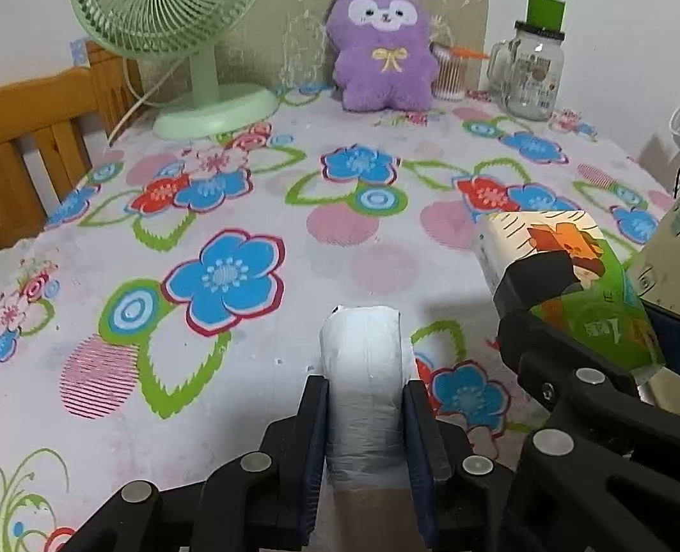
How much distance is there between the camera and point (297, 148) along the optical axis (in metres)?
0.399

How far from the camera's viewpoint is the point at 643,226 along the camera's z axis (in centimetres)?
30.1

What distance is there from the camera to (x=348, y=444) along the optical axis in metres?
0.102

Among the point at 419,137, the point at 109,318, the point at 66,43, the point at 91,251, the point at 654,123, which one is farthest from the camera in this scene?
the point at 654,123

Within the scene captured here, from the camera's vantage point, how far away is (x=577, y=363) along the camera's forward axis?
3.39 inches

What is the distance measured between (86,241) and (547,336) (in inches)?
13.54

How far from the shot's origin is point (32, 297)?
24.4 cm

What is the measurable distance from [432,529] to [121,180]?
0.428 meters

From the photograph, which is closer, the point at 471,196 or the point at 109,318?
the point at 109,318

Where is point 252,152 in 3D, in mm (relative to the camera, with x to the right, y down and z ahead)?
(-94, -131, 397)

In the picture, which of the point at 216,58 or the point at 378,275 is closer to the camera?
the point at 378,275

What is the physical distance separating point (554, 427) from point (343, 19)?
533 millimetres

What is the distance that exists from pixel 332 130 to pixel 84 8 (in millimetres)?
330

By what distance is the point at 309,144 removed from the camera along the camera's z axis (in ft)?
1.335

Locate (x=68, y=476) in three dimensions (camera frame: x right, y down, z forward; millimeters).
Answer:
(-145, 103, 150)

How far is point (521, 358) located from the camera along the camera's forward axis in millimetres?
99

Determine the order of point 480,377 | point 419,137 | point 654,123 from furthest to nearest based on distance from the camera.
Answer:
1. point 654,123
2. point 419,137
3. point 480,377

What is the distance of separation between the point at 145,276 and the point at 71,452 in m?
0.136

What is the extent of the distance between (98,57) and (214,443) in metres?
0.598

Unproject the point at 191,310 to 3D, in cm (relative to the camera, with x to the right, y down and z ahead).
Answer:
(-9.3, 2.1, 23.5)

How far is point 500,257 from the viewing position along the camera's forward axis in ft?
0.419

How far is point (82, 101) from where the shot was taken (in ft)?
1.655

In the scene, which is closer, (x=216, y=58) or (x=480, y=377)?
(x=480, y=377)
